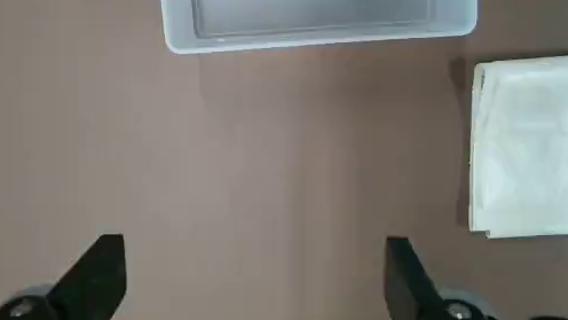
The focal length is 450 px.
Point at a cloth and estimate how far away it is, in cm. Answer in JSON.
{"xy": [558, 130], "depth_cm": 57.1}
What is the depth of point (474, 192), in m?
0.58
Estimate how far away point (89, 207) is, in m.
0.59
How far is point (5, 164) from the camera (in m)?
0.58
